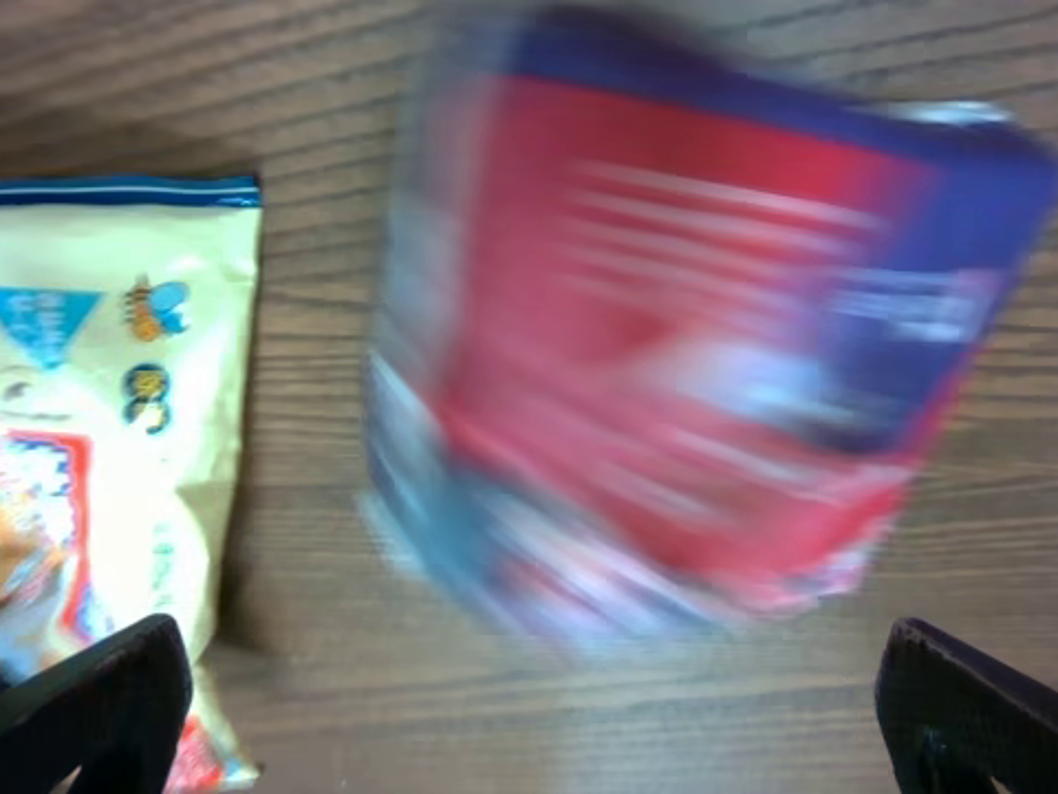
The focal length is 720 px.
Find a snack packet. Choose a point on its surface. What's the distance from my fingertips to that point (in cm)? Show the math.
Where the fingertips would meet: at (527, 656), depth ≈ 9.5 cm
Snack packet: at (708, 250), depth ≈ 18.0 cm
Forward = object depth − fingertip depth = 18.0 − 9.5 = 8.5 cm
Right of the fingertips ≈ 4.6 cm
Down from the fingertips ≈ -7.1 cm
Straight-line distance = √(forward² + right² + down²) = √(8.5² + 4.6² + (-7.1)²) = 12.0 cm
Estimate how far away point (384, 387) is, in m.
0.228
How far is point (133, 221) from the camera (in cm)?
19.4
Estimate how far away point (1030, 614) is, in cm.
24.5
